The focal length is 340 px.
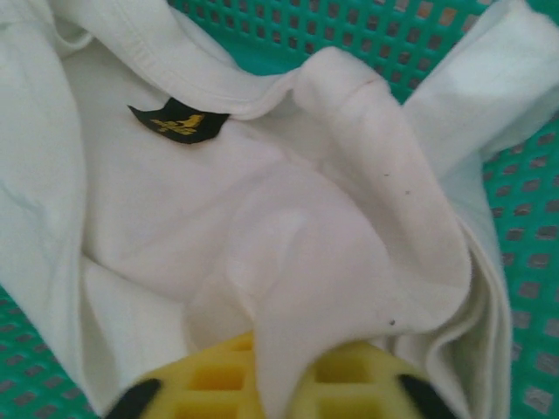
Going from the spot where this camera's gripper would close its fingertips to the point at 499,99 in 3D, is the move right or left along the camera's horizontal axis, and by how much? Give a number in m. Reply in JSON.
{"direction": "right", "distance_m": 0.081}

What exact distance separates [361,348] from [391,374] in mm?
10

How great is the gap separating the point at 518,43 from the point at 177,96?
0.489ft

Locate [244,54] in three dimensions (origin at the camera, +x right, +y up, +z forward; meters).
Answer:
(-0.020, 0.103, 0.227)

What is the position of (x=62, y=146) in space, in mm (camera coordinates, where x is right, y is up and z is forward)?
(-95, 29, 152)

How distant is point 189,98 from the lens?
0.177 m

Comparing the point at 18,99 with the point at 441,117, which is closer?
the point at 441,117

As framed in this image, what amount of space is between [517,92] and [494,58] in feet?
0.050

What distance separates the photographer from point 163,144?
0.174 m

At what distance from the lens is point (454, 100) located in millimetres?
128

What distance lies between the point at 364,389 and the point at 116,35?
0.190 m

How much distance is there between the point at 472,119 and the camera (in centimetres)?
12.7

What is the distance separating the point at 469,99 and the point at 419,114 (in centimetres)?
1.8

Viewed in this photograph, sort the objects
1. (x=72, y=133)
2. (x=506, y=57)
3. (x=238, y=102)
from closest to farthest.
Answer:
(x=506, y=57) < (x=72, y=133) < (x=238, y=102)

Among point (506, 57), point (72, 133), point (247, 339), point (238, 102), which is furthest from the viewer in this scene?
point (238, 102)

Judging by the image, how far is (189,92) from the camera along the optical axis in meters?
0.177

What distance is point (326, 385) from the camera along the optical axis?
60 millimetres

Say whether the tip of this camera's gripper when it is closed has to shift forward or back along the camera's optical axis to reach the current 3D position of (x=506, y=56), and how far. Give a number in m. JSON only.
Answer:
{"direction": "forward", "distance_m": 0.031}

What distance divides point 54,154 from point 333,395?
15.4 cm

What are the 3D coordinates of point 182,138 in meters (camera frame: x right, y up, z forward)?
(-0.046, 0.036, 0.172)

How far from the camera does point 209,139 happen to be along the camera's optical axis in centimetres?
17.2

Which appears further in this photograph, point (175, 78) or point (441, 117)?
point (175, 78)

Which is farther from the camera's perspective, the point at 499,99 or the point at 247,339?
the point at 499,99

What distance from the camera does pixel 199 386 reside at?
65 millimetres

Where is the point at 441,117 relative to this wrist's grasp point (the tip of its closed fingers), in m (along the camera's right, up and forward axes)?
(0.062, 0.070, 0.035)

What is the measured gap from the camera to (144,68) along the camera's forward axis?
0.178 meters

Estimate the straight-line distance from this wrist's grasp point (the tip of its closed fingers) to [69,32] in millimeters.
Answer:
192
